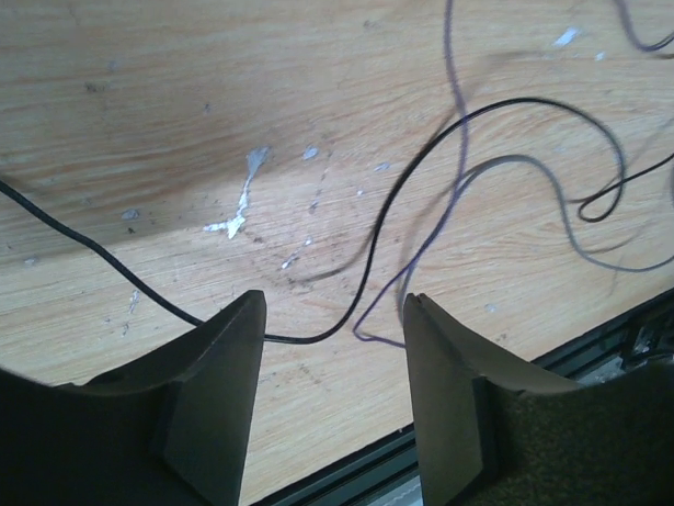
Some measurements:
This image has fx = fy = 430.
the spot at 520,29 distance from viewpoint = 8.3 in
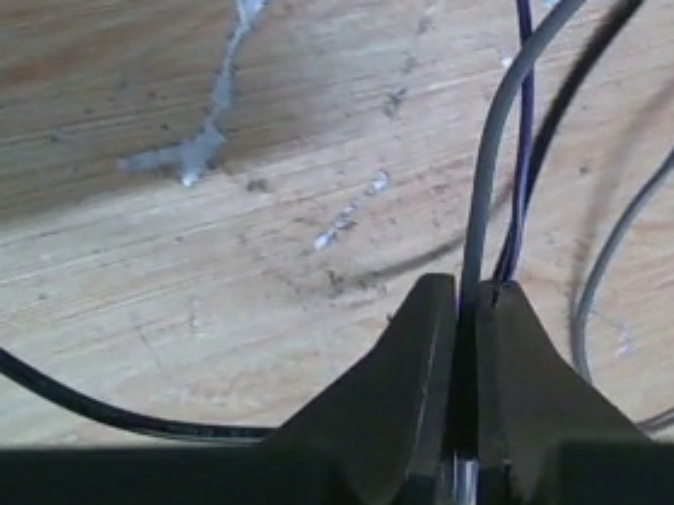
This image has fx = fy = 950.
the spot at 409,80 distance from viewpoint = 6.6 in
